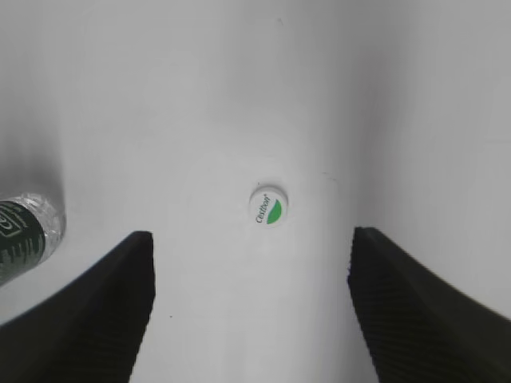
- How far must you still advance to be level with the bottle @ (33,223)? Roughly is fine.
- The bottle @ (33,223): 6 in.
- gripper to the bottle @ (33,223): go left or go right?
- Should be left.
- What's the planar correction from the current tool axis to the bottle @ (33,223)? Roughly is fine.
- Shift 6 in left and 3 in down.
